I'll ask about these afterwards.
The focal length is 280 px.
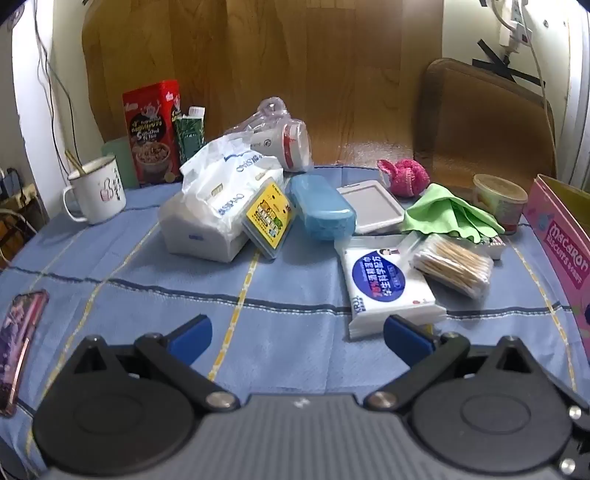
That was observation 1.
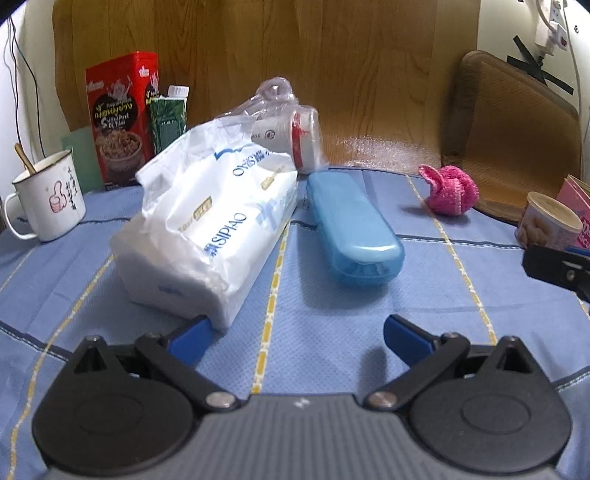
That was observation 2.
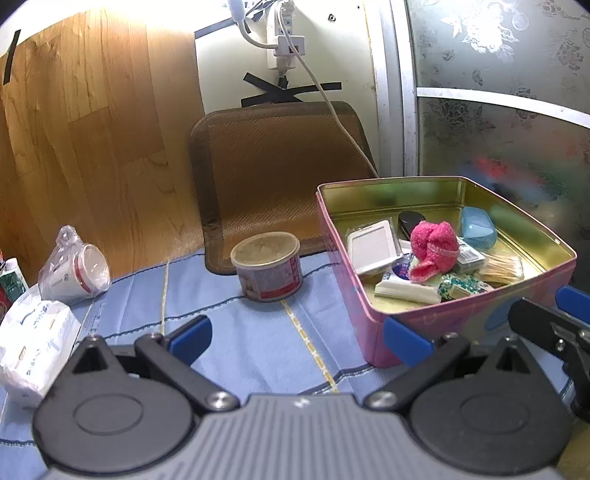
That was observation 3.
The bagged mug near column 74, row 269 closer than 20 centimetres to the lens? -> Nope.
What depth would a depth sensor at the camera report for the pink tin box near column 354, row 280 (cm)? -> 24.4 centimetres.
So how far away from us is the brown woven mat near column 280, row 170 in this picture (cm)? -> 50.8 centimetres.
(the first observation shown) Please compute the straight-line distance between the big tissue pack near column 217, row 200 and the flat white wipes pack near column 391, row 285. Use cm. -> 18.1 centimetres.
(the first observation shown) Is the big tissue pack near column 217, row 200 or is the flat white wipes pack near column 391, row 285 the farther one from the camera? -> The big tissue pack.
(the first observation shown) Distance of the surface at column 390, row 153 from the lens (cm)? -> 50.1 centimetres.
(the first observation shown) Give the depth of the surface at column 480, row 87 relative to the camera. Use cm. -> 38.4 centimetres.
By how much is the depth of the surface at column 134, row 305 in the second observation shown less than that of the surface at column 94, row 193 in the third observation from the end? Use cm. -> 14.9 centimetres.
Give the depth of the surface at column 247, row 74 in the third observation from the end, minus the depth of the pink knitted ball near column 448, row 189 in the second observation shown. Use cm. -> 17.8 centimetres.
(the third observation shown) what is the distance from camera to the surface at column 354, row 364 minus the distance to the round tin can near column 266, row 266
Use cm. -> -7.0 centimetres.
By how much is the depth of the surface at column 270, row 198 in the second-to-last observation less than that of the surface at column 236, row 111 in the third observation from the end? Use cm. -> 28.2 centimetres.
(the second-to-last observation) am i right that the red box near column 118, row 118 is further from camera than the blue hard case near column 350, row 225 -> Yep.
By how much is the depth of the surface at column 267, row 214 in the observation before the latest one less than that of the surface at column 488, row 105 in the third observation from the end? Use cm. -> 20.5 centimetres.
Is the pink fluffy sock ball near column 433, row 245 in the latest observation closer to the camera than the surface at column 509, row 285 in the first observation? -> Nope.
